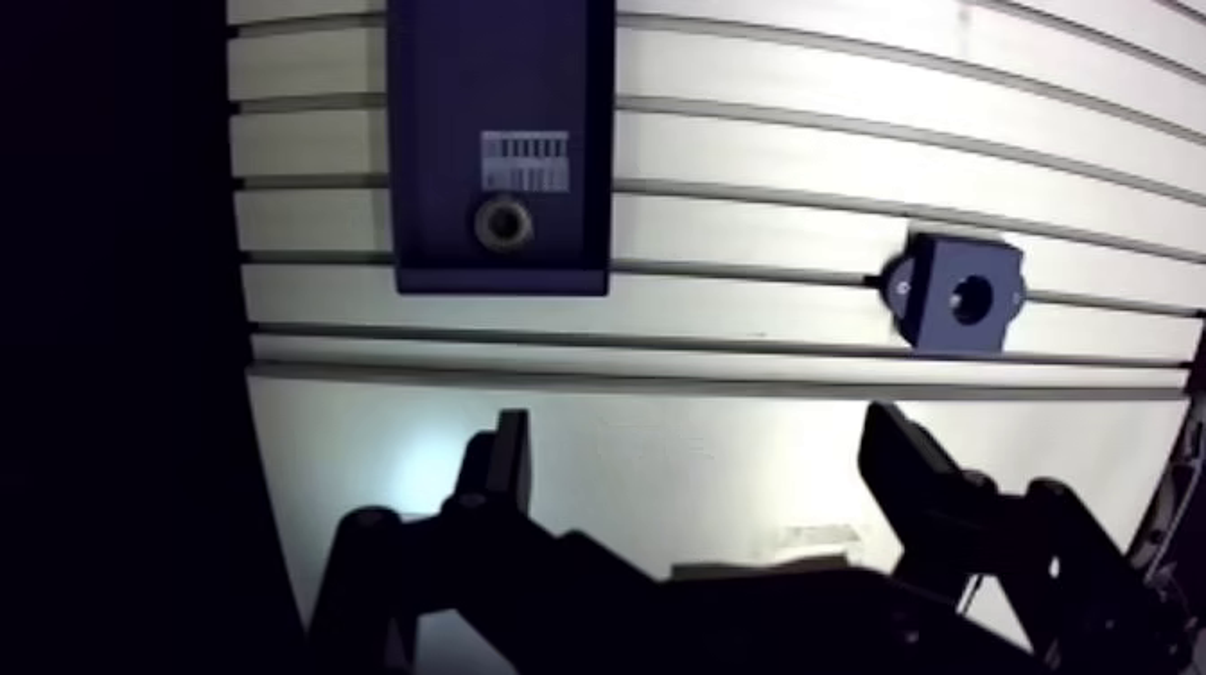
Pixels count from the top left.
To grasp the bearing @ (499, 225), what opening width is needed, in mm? 33 mm
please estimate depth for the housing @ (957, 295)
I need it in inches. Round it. 17 in
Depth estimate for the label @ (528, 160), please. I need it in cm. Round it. 39 cm
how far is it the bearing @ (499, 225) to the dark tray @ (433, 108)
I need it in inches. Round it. 3 in
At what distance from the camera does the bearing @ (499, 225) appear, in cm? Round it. 40 cm
